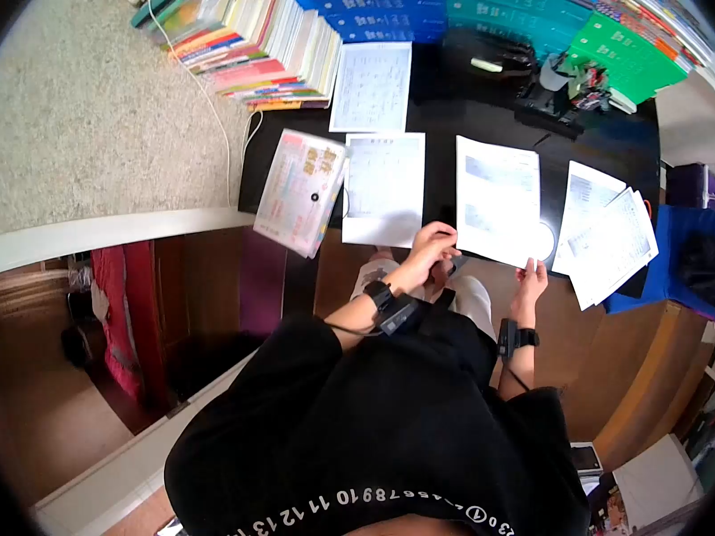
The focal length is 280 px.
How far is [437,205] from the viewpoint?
1.312 m

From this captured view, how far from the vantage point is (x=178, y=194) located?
59.5cm

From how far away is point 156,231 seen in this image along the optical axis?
0.578 m

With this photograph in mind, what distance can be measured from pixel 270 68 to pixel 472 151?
51.4cm

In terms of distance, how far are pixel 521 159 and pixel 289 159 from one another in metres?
0.623

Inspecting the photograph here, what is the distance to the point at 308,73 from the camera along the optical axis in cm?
52.3

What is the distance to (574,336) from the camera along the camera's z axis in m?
1.189

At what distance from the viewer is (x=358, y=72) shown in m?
0.628

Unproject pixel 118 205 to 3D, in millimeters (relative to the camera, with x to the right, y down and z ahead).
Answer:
(-542, -134, 429)

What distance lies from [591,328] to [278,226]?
1.710 meters

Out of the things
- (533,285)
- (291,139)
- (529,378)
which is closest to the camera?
(529,378)

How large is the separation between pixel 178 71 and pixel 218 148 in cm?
28.2

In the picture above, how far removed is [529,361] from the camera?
40.9 cm

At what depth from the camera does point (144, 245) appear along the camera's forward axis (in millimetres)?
1556

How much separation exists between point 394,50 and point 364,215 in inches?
19.10

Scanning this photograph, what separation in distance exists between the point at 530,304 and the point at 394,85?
0.629 metres

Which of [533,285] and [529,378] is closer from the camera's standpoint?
[529,378]

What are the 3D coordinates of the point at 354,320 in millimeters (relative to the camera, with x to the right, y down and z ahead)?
(-5, 82, 428)

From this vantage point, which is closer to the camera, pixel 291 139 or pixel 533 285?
pixel 533 285

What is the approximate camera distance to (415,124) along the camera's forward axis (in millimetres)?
1178

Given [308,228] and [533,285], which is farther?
[308,228]

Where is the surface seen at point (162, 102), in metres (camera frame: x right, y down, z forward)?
(-0.470, -0.391, 0.440)

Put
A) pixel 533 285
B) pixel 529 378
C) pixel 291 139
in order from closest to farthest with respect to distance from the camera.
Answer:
pixel 529 378, pixel 533 285, pixel 291 139
